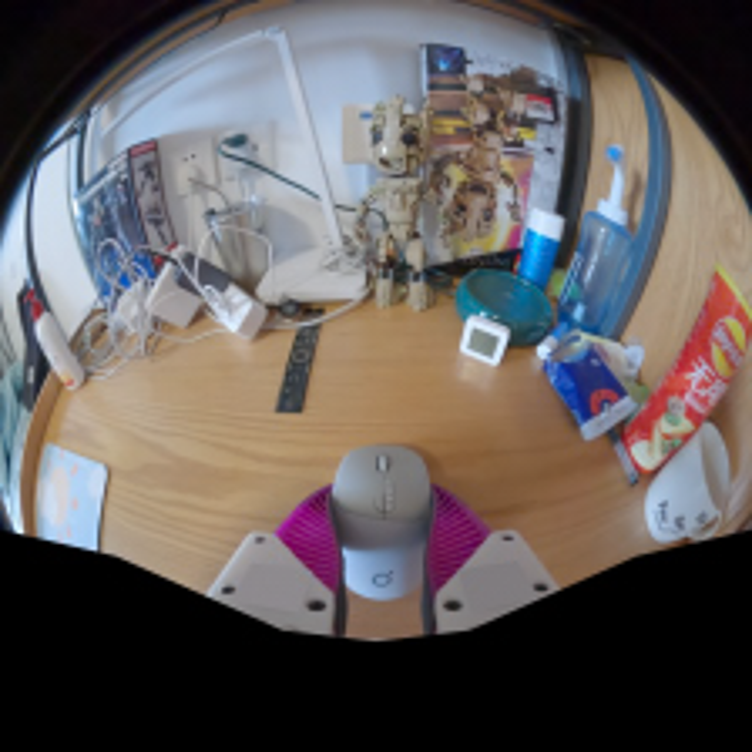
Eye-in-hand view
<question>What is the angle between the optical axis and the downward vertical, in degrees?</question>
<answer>42 deg</answer>
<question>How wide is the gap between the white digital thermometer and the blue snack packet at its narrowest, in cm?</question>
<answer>4.4 centimetres</answer>
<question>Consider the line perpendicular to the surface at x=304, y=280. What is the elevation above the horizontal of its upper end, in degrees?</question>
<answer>87 deg</answer>
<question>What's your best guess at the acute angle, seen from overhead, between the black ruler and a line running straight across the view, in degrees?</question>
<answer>90 deg</answer>
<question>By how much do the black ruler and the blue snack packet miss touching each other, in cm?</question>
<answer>23.5 centimetres</answer>
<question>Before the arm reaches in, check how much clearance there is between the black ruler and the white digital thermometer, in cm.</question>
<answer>15.2 centimetres</answer>
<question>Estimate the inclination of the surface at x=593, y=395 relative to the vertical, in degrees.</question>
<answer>76 deg</answer>
